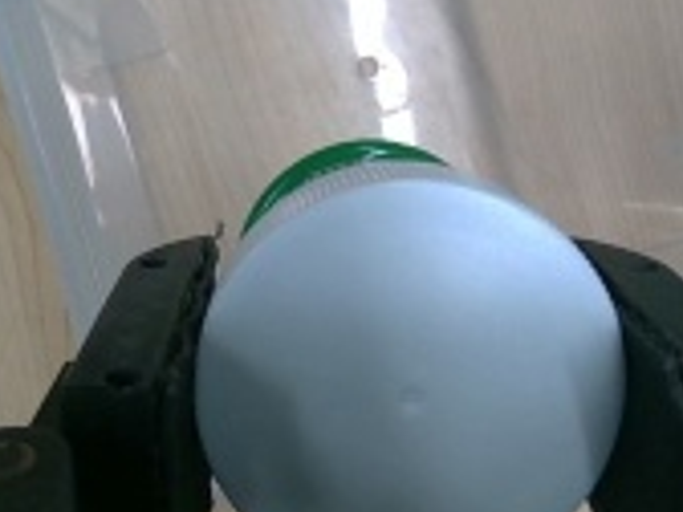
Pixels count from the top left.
[request] Is the spot at (225, 115) located more distant from the camera compared to the spot at (412, 363)? Return a boolean.
[reply] True
[request] Quick one: the spot at (148, 286) nearer the lens than the spot at (599, 184)? Return a boolean.
[reply] True
[request] The spot at (144, 50) or the spot at (132, 416): which one is farther away from the camera? Answer in a sentence.
[reply] Of the spot at (144, 50) and the spot at (132, 416), the one with the larger depth is the spot at (144, 50).
[request] Roughly how far is the spot at (225, 115) from the spot at (148, 286) in the actual scene? Answer in a sentence.
[reply] In the real scene, the spot at (225, 115) and the spot at (148, 286) are separated by 0.155 m, point to point.
